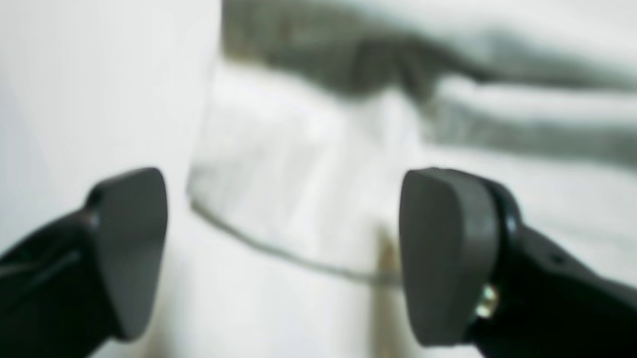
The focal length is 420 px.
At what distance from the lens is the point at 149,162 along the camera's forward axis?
0.560ft

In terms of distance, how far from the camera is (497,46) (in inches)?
5.67

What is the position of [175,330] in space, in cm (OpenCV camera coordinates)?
(-6.3, 6.6, 17.2)

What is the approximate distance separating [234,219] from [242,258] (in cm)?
1.6

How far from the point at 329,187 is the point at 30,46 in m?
0.146

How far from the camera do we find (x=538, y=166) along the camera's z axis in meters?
0.146

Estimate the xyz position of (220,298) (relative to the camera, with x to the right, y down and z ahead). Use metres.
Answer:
(-0.041, 0.050, 0.168)

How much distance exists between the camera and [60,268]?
68mm

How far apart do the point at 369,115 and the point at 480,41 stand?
0.138 ft

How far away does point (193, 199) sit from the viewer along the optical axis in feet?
0.550

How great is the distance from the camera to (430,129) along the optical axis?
15.1 cm

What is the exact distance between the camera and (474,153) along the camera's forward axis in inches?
5.89

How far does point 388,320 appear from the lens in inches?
6.13

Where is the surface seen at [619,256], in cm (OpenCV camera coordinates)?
(9.9, 2.6, 14.2)

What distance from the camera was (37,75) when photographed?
180mm

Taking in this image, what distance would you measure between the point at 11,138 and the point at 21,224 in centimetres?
4.0

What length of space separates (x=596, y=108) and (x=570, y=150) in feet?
0.048

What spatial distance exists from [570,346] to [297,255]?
0.349 ft
